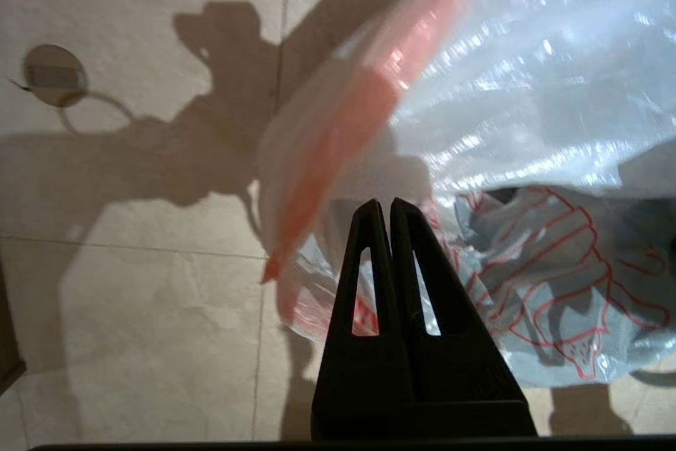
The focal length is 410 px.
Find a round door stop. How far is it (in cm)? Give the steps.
Pixel: (53, 67)
Opposite edges: (35, 95), (74, 56)
Size in pixels = √((74 − 35)² + (95 − 56)²) = 55 px
True size ≈ 5.9 cm
Depth = focal length × true size ÷ size in pixels = 410 × 5.9 ÷ 55 = 44.0 cm
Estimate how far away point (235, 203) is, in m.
0.48
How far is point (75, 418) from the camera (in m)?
0.56
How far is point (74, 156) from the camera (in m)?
0.45
